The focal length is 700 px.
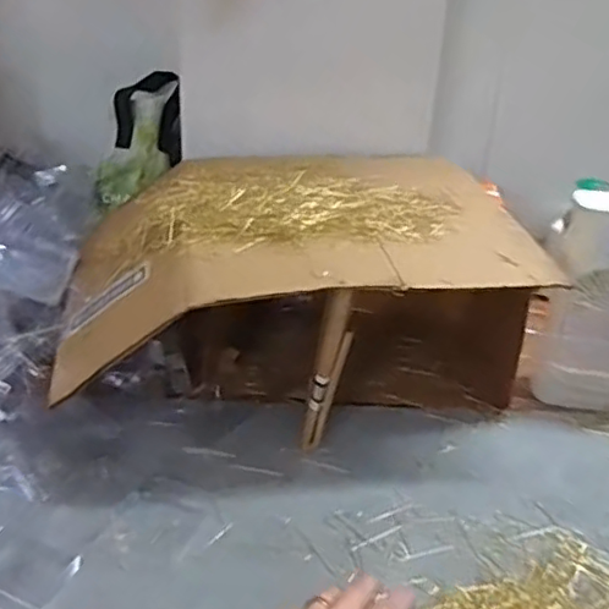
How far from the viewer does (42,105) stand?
1.094 meters

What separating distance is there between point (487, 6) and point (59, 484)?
0.871 m

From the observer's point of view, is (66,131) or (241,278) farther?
(66,131)

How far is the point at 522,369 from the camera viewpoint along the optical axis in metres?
0.929

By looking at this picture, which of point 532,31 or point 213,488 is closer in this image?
point 213,488

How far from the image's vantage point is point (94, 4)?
1.013 metres

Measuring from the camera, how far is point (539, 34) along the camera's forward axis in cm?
105.2

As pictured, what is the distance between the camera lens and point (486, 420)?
2.621ft

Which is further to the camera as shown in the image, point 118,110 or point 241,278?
point 118,110

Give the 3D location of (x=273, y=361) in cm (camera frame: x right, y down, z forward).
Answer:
(-4.0, 7.4, 89.9)

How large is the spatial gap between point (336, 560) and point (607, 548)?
25.0 cm

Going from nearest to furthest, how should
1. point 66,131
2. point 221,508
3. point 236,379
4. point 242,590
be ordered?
point 242,590, point 221,508, point 236,379, point 66,131

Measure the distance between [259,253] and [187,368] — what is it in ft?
0.716

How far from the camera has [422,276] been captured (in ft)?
2.196

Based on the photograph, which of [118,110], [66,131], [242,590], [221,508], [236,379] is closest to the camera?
[242,590]

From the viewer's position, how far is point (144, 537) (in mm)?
624

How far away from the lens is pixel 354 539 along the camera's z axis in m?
0.635

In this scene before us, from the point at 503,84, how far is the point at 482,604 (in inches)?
32.62

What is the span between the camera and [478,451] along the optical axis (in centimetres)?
74.8

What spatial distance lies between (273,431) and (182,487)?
0.126 m

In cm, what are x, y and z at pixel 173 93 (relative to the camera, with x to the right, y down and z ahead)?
(-18.5, -29.7, 97.9)

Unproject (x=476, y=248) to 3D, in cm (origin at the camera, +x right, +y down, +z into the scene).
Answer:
(17.8, -5.7, 72.2)

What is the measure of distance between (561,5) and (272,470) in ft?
2.645
